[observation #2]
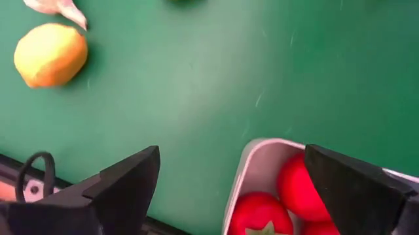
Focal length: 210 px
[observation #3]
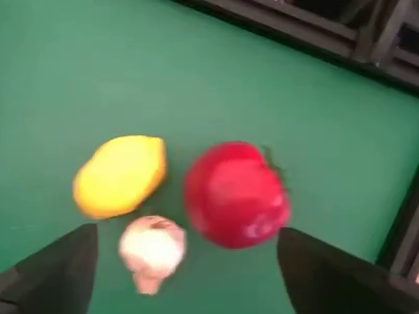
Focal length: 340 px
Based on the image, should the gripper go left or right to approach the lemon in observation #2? Left.
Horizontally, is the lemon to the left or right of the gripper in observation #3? Left.
